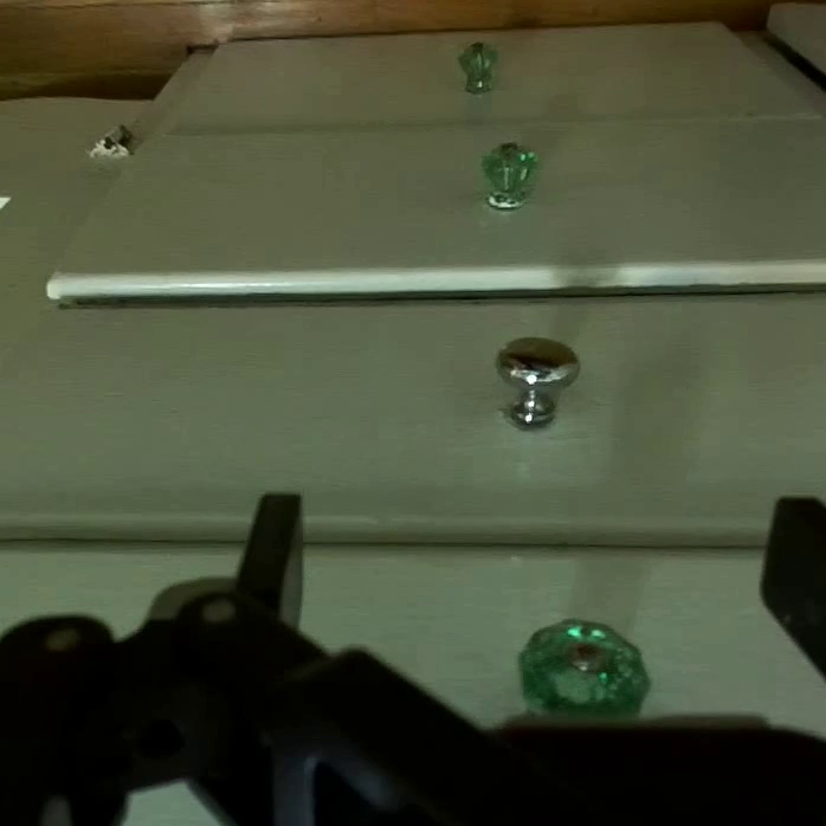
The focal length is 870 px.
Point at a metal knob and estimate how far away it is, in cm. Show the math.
Position in the image: (535, 362)
Opposite edges: (537, 337), (537, 427)
Size in the image = 427 − 337 = 90 px
Physical size ≈ 3.4 cm
Depth = focal length × physical size / size in the image = 870 × 3.4 / 90 = 32.9 cm
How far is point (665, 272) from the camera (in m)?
0.413
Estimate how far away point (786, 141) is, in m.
0.540
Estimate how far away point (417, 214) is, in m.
0.474
